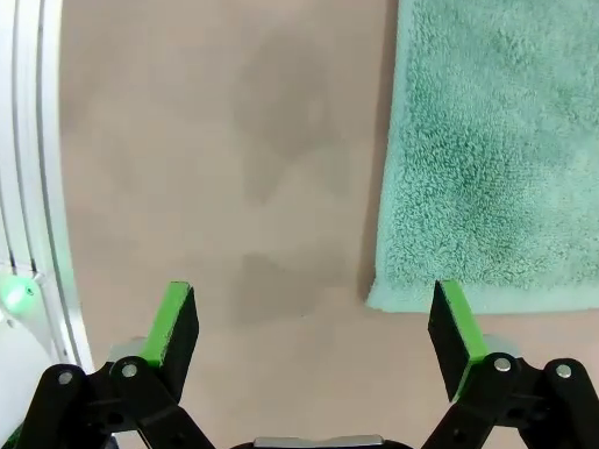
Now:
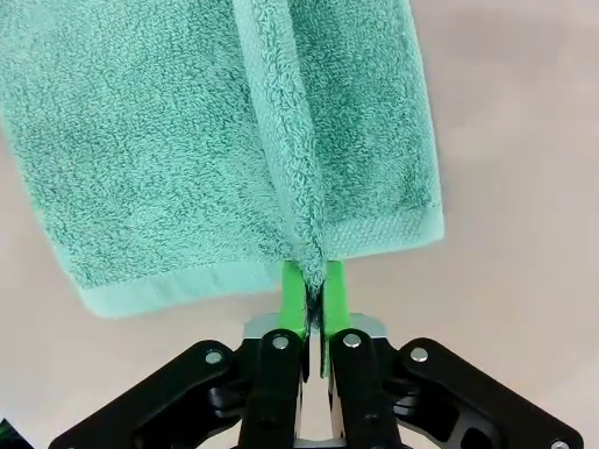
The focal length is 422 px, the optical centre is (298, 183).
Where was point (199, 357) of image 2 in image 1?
on the gripper
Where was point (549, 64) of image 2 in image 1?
out of view
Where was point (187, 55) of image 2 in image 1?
out of view
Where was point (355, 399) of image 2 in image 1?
on the gripper
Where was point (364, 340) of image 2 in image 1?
on the gripper
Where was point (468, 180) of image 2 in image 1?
out of view
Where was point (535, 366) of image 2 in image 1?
out of view
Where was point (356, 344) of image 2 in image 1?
on the gripper
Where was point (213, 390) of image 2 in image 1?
on the gripper
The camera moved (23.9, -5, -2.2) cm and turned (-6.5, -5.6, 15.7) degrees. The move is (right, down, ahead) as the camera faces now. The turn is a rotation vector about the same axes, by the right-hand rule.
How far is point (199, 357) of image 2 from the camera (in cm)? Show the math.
Same point in image 1: it moves with the camera, so can't triangulate
Depth by eye ~ 9.5 cm
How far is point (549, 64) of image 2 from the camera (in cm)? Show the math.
Same point in image 1: out of view, so can't triangulate
Depth by eye ~ 15.3 cm
